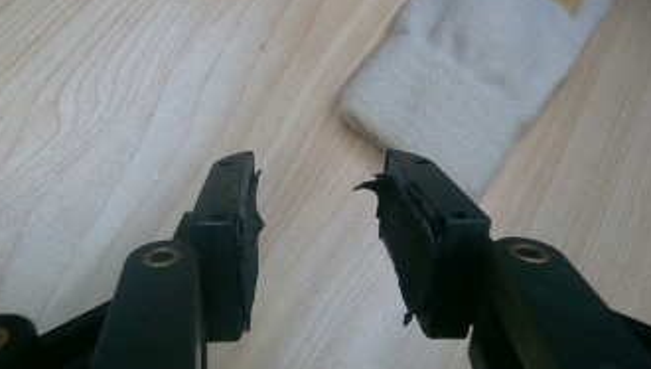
please estimate depth for the surface at (91,83)
A. 17 centimeters B. 4 centimeters C. 9 centimeters
A
What is the distance between the camera and the surface at (387,50)?
A. 21 centimeters B. 14 centimeters
A
How far away from the viewer does the surface at (271,350) sit?
A. 16 centimeters B. 10 centimeters
A
What's the z-distance of the surface at (62,310) from the camera?
A. 14 centimeters B. 24 centimeters C. 8 centimeters
A
Let me know the depth of the surface at (326,358).
A. 30 centimeters B. 5 centimeters C. 16 centimeters D. 9 centimeters
C
